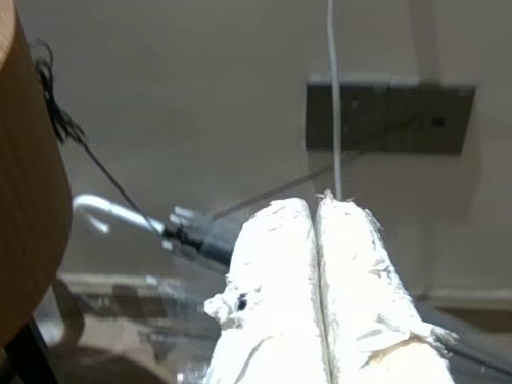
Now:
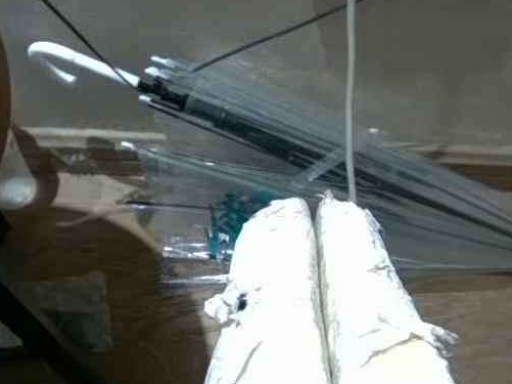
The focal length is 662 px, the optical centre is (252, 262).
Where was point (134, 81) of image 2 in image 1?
[160, 228]
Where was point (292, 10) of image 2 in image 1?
[291, 172]
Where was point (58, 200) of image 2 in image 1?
[83, 340]
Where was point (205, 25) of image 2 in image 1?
[220, 184]
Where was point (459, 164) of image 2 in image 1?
[443, 307]
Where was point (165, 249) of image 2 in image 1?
[178, 378]
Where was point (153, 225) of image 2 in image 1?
[168, 360]
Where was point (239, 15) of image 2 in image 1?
[248, 176]
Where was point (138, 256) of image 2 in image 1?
out of view
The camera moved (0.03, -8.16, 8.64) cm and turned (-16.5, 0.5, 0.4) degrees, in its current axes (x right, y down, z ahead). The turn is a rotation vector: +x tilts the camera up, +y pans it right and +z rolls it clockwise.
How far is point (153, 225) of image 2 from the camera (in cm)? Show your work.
Match in image 1: (168, 360)
Lens distortion: small
Corrected for the turn = (168, 360) rotated by (16.5, -0.5, -0.4) degrees = (162, 169)
Parallax in y = 169 - 225 = -56 px
Pixels from centre = 169 - 262 = -93 px
Depth = (focal length × move down - pixels from centre × move ahead) / parallax = (662 × (-8.16) - (-93) × 8.64) / (-56) = (-5401.92 - (-803.52)) / (-56) = -4598.4 / (-56) = 82.1 cm
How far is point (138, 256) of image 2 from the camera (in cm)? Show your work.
Match in image 1: out of view, so can't triangulate
Estimated depth ≈ 80.7 cm
